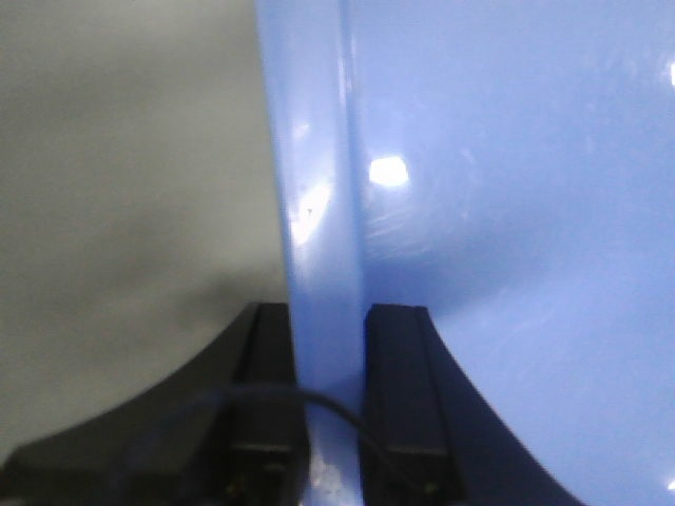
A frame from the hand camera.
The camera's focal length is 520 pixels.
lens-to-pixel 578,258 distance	0.135 metres.
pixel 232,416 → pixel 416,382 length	0.029 metres.
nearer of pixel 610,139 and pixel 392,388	Pixel 392,388.
